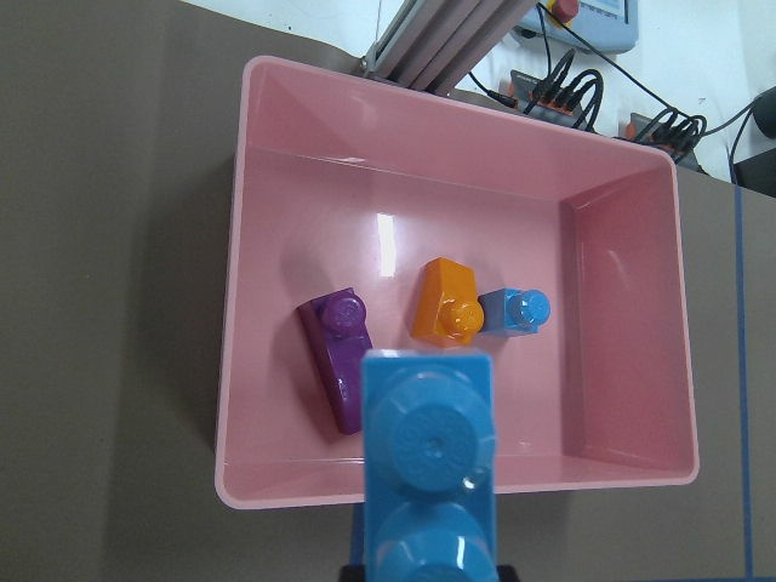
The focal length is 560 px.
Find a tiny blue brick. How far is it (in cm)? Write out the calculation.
Location: (515, 312)
Edge pixels: (514, 289), (514, 335)
Apparent size = 335 − 289 = 46 px
Physical size ≈ 3.5 cm
Depth = focal length × physical size / apparent size = 560 × 3.5 / 46 = 42.6 cm
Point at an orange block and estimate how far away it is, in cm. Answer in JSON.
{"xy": [449, 318], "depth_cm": 39.2}
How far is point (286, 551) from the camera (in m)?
0.37
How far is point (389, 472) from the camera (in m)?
0.14
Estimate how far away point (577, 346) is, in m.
0.49
